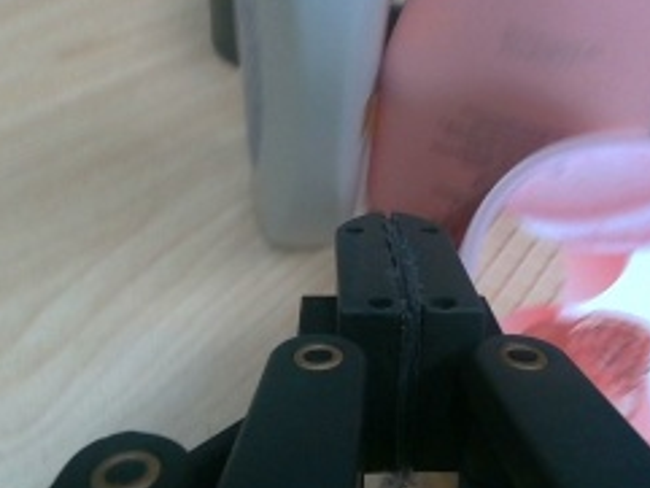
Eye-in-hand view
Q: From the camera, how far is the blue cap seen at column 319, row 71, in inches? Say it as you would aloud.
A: Five inches.
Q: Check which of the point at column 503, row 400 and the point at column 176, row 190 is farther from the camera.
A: The point at column 176, row 190.
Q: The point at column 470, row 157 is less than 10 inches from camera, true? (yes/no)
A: Yes.
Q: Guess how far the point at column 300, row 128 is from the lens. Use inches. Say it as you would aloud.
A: Five inches.
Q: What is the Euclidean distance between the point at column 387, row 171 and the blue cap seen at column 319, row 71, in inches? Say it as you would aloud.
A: Two inches.
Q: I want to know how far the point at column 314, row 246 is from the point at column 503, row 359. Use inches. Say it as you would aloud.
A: Five inches.
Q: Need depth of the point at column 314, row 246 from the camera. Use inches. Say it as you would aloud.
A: Eight inches.
